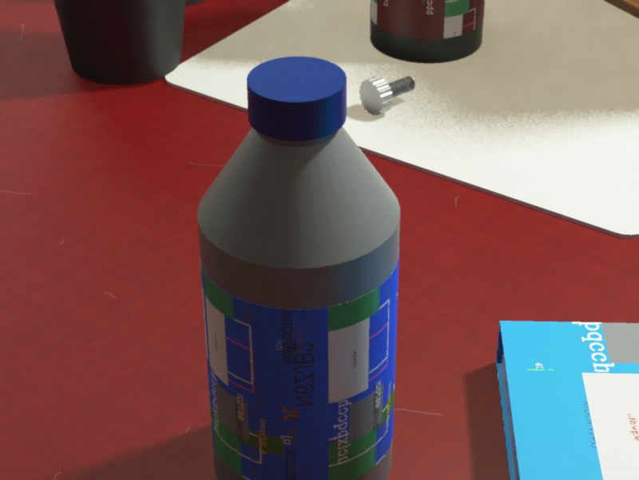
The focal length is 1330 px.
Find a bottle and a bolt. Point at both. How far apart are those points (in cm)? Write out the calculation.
Bottle: at (299, 288), depth ≈ 40.2 cm
Bolt: at (383, 93), depth ≈ 68.4 cm
Offset in the image plane ≈ 9.8 cm
Depth offset = 68.4 − 40.2 = 28.2 cm
Total distance = √(offset in the image plane² + depth offset²) = √(9.8² + 28.2²) = 29.9 cm
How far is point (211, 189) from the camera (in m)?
0.42
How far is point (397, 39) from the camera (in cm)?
74.3
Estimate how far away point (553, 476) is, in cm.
44.5
